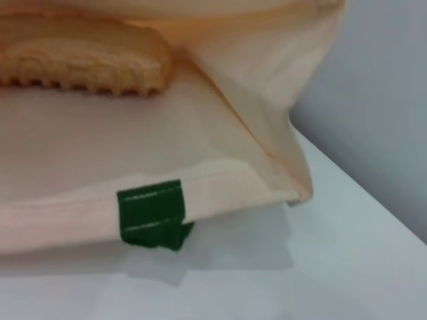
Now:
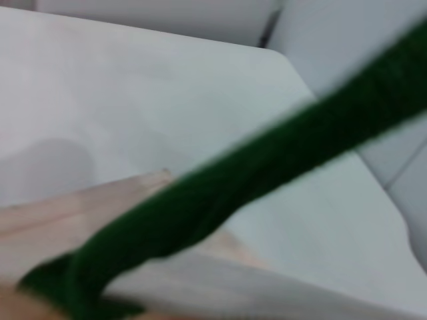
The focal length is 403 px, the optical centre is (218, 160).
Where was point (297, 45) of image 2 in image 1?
out of view
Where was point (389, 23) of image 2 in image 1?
out of view
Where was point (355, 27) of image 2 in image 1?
out of view
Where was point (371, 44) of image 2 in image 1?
out of view
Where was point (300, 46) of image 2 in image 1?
out of view
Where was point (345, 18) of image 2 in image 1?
out of view
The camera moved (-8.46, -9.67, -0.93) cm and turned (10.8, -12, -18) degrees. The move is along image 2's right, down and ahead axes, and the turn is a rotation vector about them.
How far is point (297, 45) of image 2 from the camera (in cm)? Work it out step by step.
In image 1: out of view, so can't triangulate
Depth ~ 63.0 cm
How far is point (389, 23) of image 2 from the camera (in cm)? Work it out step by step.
In image 1: out of view, so can't triangulate
Depth ~ 47.0 cm
